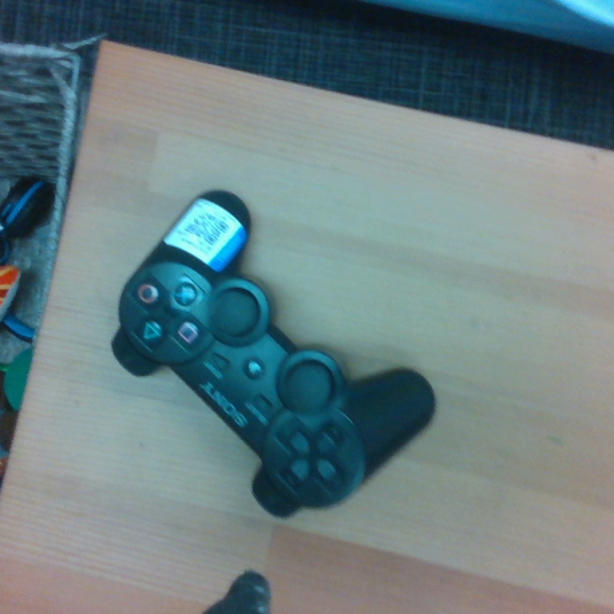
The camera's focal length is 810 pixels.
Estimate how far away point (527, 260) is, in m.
0.413
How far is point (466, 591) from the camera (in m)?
0.399
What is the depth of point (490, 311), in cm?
41.1
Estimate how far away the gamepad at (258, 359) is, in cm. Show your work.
Physical size: about 14.1 cm
Edges: (150, 254), (373, 471)
Size in pixels = sqrt((373 - 150)^2 + (471 - 254)^2) = 311 px
Distance = focal length * physical size / size in pixels = 810 * 14.1 / 311 = 36.7 cm
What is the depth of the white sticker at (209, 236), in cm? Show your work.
Physical size: about 3.1 cm
Edges: (183, 216), (234, 256)
Size in pixels = sqrt((234 - 183)^2 + (256 - 216)^2) = 65 px
Distance = focal length * physical size / size in pixels = 810 * 3.1 / 65 = 38.6 cm
